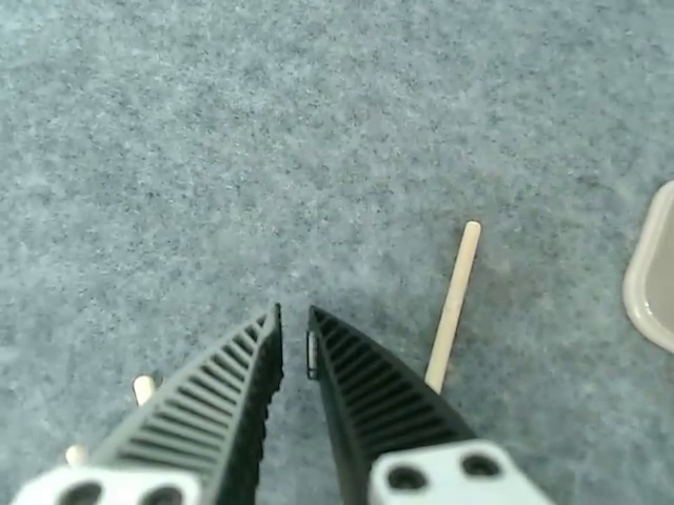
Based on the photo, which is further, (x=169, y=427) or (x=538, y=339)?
(x=538, y=339)

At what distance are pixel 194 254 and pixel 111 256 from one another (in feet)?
0.09

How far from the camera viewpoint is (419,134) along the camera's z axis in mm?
181

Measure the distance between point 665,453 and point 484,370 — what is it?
70mm

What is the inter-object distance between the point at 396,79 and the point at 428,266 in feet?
0.24

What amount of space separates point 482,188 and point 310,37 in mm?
88

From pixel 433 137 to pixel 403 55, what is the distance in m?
0.04

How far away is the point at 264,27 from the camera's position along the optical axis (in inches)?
7.24

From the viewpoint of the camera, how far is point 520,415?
0.16 meters

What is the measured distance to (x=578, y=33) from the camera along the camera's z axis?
192 mm

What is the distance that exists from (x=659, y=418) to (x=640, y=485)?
0.079 feet

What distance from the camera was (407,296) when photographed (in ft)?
0.55

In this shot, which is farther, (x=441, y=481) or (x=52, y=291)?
(x=52, y=291)

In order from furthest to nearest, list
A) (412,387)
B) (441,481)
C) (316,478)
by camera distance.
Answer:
(316,478) → (412,387) → (441,481)

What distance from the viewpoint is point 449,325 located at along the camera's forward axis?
166mm

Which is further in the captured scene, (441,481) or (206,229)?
(206,229)

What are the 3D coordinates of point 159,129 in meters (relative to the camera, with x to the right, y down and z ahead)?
(-0.062, -0.044, 0.175)

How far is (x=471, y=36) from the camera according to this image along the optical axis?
0.19m

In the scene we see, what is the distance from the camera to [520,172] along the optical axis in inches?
7.08

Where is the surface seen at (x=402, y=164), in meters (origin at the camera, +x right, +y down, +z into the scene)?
(0.028, -0.032, 0.178)

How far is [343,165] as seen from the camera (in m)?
0.18

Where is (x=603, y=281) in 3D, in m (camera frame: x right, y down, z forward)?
(0.100, 0.011, 0.174)

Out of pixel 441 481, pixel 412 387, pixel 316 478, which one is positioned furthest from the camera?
pixel 316 478
